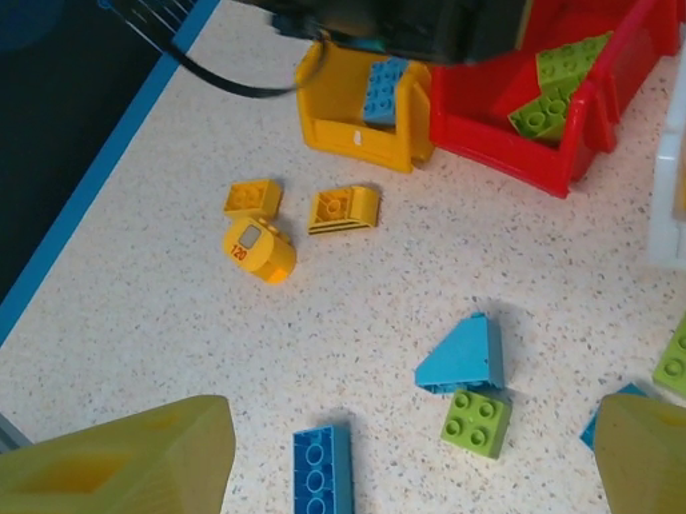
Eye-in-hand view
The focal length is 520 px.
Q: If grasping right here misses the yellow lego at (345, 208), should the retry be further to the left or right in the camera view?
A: Left.
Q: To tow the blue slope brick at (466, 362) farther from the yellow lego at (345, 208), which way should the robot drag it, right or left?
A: Right.
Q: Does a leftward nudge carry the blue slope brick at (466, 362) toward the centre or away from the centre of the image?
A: Toward the centre.
